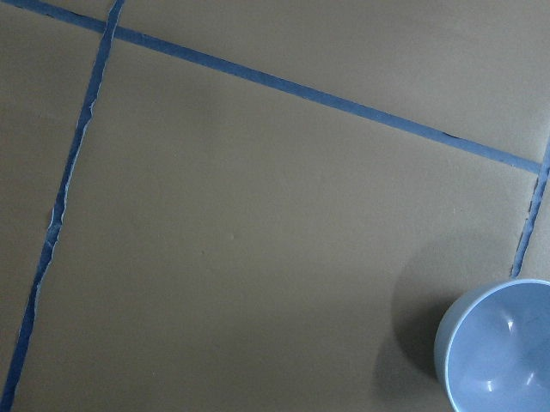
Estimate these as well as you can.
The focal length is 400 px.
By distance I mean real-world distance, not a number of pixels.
<question>So how far is point (x=147, y=244) from point (x=34, y=146)? Tell me briefly.</question>
<answer>Approximately 11.8 cm.</answer>
<question>Could you work out the distance between point (x=248, y=230) and point (x=482, y=35)? Tell me briefly.</question>
<answer>Around 27.4 cm.</answer>
<question>What distance is point (x=248, y=230) from the camera at? Tell me briefly.</question>
<answer>Roughly 34.1 cm from the viewpoint.</answer>
<question>How far is point (x=34, y=146) from me, looking through this camera? Tell me briefly.</question>
<answer>Close to 31.9 cm.</answer>
<question>Give me the range from the camera to point (x=350, y=342). Tell me briefly.</question>
<answer>35.4 cm from the camera.</answer>
<question>Tell me the distance between the camera and point (x=165, y=133). Answer in a sentence.</question>
<answer>I'd estimate 33.0 cm.</answer>
<question>Please estimate how far point (x=516, y=179) lies from point (x=350, y=342). Tell me briefly.</question>
<answer>Approximately 21.3 cm.</answer>
<question>What's the distance from my viewpoint to point (x=516, y=179)? Tell me briefly.</question>
<answer>36.8 cm, roughly.</answer>
